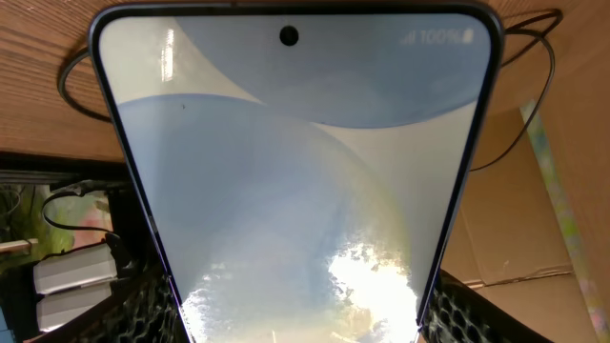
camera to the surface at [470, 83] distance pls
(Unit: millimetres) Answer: 61 millimetres.
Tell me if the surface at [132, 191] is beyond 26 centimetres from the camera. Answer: Yes.
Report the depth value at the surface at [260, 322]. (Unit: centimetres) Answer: 9.8 centimetres.
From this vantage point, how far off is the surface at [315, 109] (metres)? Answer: 0.066 metres.
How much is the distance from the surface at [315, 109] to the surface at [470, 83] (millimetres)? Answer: 31 millimetres.
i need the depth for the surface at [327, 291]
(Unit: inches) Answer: 3.6 inches.
